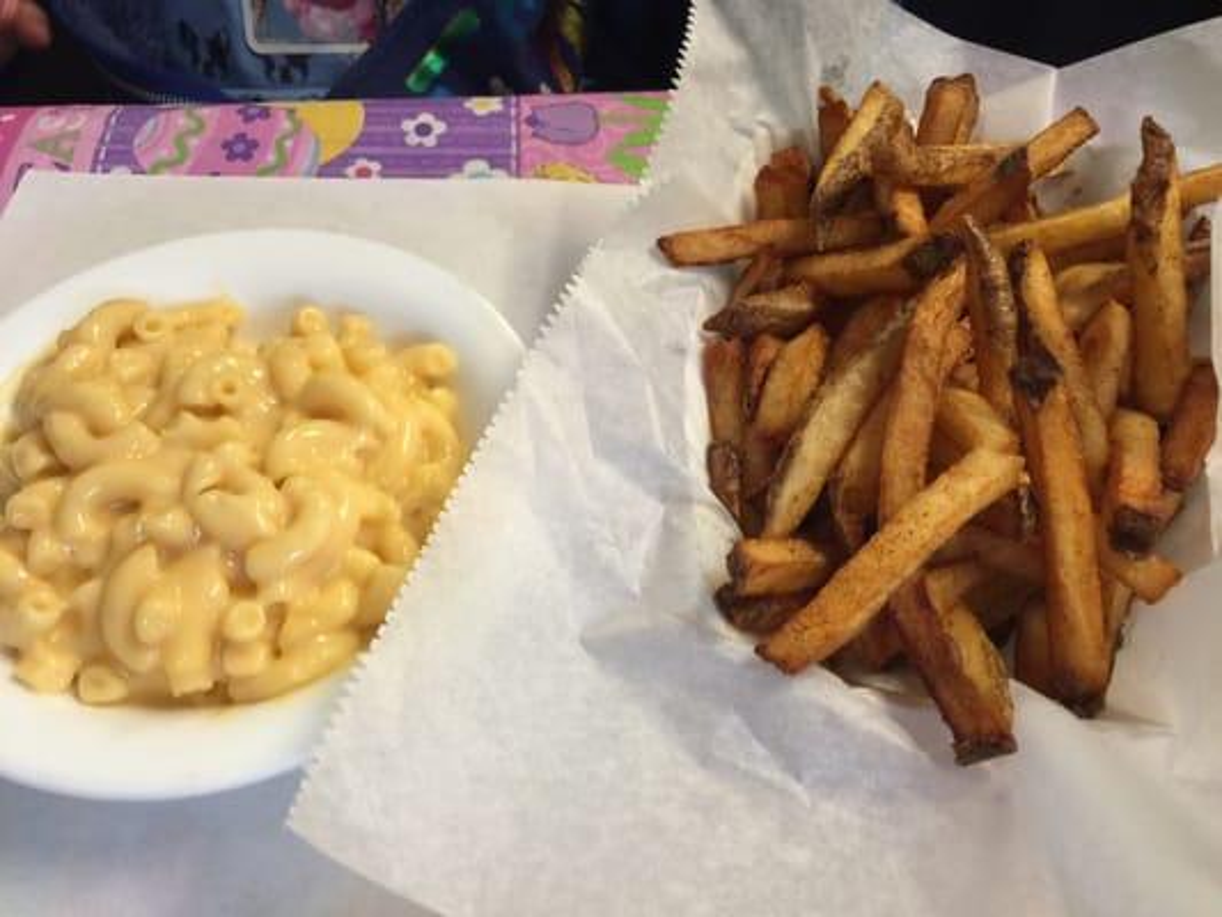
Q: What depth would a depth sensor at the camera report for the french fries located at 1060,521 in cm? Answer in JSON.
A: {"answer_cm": 47.5}
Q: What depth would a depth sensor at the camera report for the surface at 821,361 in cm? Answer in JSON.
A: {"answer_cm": 53.7}
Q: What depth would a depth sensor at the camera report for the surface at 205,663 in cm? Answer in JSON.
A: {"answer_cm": 51.8}
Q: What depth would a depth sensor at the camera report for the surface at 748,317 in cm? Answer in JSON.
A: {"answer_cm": 54.2}
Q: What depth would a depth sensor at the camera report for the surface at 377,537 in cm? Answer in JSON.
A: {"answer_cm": 55.0}
